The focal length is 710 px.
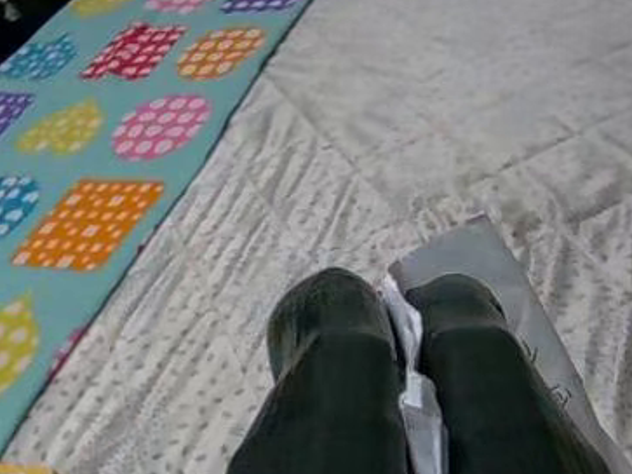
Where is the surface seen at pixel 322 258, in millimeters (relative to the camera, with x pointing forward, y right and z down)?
(635, 7, 20)

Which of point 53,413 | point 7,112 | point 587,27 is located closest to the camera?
point 53,413

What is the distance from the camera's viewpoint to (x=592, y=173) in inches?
24.43

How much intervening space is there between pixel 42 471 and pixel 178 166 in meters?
0.374

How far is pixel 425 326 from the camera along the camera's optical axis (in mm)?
87

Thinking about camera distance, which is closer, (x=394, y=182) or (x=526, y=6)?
(x=394, y=182)

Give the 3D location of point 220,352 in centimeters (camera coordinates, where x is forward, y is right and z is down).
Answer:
(58.8, -8.0, 9.7)

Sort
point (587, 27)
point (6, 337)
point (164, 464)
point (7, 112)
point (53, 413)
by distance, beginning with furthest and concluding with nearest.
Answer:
point (7, 112) → point (587, 27) → point (6, 337) → point (53, 413) → point (164, 464)

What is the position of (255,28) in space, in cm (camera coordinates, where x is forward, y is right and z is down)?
(99.6, -8.4, -28.7)

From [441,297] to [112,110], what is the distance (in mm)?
907

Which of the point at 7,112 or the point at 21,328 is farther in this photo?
the point at 7,112

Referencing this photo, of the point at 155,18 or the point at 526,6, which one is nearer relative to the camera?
the point at 526,6

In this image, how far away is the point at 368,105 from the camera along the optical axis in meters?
0.794

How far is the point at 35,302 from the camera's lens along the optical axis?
70.1 cm

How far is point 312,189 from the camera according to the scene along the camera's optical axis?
0.713m

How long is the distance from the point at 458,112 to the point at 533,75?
93 millimetres

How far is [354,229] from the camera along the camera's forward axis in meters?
0.653

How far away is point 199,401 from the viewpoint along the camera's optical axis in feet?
1.829

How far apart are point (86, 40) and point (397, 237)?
27.74 inches

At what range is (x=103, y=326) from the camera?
2.137 ft

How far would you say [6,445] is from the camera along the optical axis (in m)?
0.581

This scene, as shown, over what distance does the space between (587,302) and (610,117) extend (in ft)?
0.755

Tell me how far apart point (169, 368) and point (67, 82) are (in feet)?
1.953
